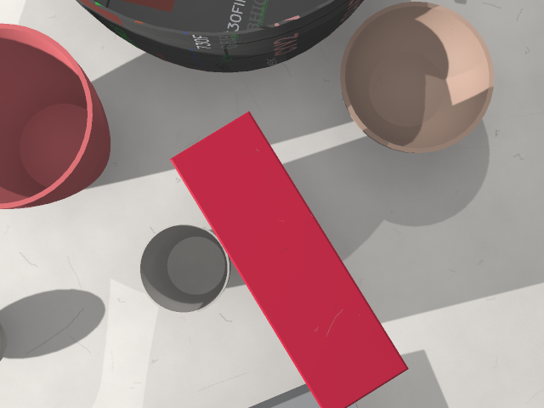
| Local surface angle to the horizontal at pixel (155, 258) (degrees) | 84 |
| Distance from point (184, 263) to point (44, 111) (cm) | 14.1 |
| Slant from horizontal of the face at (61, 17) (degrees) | 0 |
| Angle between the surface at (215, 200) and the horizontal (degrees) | 0 |
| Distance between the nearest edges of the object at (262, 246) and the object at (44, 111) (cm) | 6.0 |
